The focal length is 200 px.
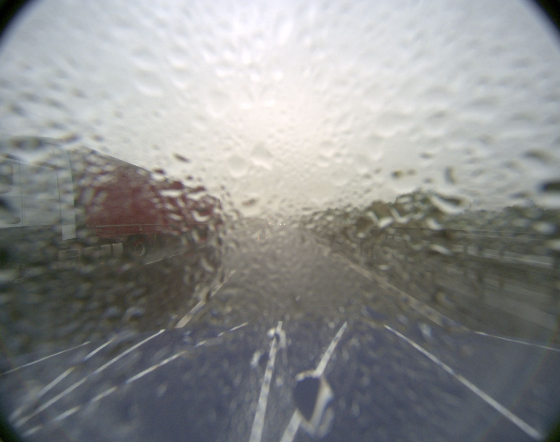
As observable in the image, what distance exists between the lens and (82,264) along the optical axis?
19.7 feet

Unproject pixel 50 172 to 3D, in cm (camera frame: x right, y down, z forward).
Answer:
(-605, -133, 516)

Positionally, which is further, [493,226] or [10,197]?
[493,226]

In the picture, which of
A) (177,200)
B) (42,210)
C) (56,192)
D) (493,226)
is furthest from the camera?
(493,226)

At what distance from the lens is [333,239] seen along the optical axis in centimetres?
1642

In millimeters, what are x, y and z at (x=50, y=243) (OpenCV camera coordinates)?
(-5977, 528, 5086)

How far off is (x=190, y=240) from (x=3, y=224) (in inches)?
342

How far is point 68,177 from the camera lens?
5603mm

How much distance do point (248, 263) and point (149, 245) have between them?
4820 millimetres

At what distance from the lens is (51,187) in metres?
5.17

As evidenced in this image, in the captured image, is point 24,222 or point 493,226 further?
point 493,226

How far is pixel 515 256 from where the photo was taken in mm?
3554

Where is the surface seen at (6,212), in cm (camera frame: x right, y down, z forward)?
(-603, -23, 432)

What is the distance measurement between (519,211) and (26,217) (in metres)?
39.2

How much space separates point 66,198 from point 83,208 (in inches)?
24.5

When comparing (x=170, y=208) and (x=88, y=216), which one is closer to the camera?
(x=88, y=216)

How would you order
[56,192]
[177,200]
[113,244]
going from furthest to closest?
[177,200] > [113,244] > [56,192]

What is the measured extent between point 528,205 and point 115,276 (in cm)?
3796

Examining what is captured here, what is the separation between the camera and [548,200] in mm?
21910

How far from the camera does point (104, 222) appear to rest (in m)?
6.63

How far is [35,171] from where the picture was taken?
4.83 metres

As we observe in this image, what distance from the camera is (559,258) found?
2986 millimetres

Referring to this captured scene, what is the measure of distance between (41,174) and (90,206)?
4.61 feet
